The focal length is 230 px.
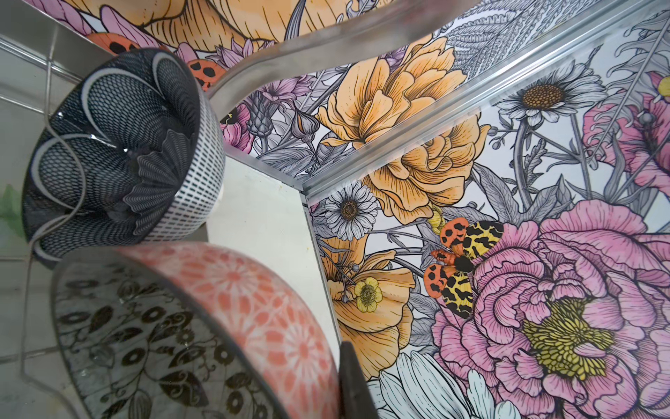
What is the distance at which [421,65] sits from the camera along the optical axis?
34.1 centimetres

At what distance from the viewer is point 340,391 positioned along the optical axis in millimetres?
70

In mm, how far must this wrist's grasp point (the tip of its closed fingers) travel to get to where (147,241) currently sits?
87

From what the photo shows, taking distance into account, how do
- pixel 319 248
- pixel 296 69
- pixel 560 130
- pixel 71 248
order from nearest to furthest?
pixel 71 248, pixel 296 69, pixel 560 130, pixel 319 248

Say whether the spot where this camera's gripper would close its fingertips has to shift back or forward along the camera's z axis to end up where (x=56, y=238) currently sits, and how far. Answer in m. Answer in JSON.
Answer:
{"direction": "forward", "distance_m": 0.028}

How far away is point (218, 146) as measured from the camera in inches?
4.80

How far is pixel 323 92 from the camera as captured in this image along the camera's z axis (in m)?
0.331

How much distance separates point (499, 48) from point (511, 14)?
5.0cm

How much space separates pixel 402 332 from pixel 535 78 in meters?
0.451

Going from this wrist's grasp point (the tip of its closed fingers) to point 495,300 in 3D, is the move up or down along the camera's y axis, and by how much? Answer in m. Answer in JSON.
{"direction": "down", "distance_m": 0.064}

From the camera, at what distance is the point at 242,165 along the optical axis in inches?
13.43

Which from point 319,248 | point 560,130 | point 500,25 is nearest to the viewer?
point 500,25

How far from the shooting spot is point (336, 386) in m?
0.068

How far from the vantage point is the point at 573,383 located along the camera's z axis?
0.313 m

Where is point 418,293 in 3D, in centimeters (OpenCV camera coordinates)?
(16.2, 12.0, 41.9)

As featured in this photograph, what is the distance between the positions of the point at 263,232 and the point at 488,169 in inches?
14.90

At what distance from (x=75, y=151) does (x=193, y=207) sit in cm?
9.9

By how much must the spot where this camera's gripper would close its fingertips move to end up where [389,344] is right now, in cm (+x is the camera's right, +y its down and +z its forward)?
(11.3, 15.9, 33.5)

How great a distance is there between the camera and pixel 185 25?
0.218 metres

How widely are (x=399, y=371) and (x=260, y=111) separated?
0.458 m

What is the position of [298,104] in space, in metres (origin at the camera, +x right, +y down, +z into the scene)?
(-0.044, -0.158, 0.338)

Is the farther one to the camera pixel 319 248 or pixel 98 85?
pixel 319 248

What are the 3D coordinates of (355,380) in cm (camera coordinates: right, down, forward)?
(0.8, 4.5, 7.1)

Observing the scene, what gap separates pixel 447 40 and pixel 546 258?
323mm

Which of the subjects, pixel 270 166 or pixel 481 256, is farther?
pixel 270 166

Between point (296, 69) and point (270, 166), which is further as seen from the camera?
point (270, 166)

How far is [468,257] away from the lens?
0.390 m
